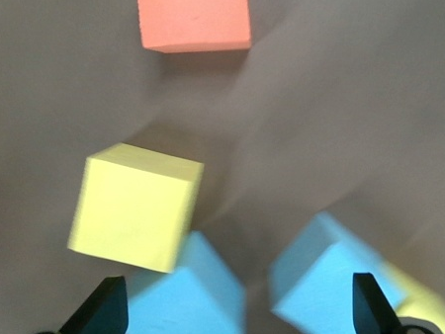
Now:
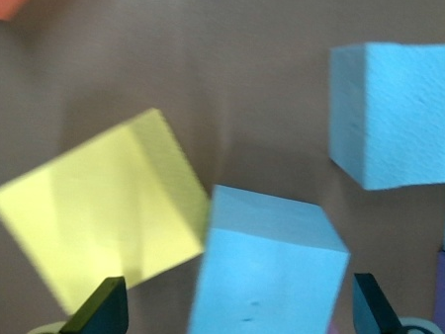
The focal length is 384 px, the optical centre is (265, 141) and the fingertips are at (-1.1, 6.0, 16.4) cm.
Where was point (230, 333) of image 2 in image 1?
[144, 328]
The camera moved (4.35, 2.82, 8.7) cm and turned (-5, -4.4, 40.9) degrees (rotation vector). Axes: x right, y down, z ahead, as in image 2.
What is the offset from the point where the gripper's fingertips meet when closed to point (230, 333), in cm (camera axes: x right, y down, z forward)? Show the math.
In image 1: (144, 328)
Lens distortion: small
With the camera's turn undone = (144, 328) rotated by (5, 4.4, -40.9) degrees = (310, 311)
Disparity in x = 310 - 230 = 80 px
Pixels from centre = 310 - 265 = 45 px
Depth = (focal length * move right - pixels from centre * move ahead) / disparity = (384 * 4.35 - 45 * 8.7) / 80 = (1670.4 - 391.5) / 80 = 1278.9 / 80 = 16.0 cm
Right of the camera = (x - centre x) * depth / focal length = (230 - 265) * 16.0 / 384 = -1.5 cm
Down from the camera = (y - centre y) * depth / focal length = (333 - 141) * 16.0 / 384 = 8.0 cm
From the fingertips = (right, down, depth) - fingertips = (-1.5, 8.0, 16.0) - (-1.1, 6.0, 16.4) = (-0.4, 2.0, -0.4) cm
Between the fingers? no
